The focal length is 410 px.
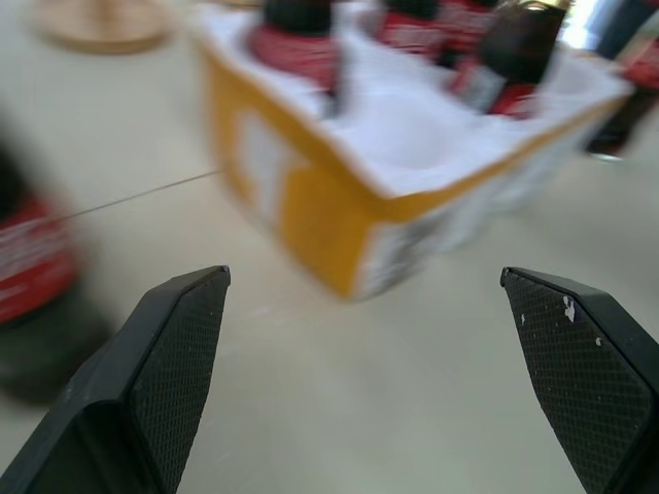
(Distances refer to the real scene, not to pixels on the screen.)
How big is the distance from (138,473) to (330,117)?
0.157 metres

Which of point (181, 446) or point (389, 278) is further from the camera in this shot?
point (389, 278)

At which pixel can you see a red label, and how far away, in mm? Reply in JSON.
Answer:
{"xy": [36, 271], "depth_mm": 136}

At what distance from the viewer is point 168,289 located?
7.8cm

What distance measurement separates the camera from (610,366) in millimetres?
65

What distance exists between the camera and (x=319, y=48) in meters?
0.204

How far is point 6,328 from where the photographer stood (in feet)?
0.462

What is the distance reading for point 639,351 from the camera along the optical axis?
6.3cm

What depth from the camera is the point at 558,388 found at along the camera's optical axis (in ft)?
0.260

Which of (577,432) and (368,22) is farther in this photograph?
(368,22)

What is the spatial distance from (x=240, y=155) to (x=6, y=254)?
0.480 feet

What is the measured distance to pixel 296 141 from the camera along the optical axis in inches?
7.63

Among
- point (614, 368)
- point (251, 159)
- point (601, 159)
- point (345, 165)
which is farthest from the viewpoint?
point (601, 159)

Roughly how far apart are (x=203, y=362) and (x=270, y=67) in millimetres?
166

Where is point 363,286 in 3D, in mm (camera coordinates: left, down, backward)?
(-19, 22, -232)

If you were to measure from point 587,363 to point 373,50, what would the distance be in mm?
229

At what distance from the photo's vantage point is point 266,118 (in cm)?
20.5

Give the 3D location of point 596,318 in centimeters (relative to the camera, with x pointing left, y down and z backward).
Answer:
(-4.6, 1.2, -7.0)
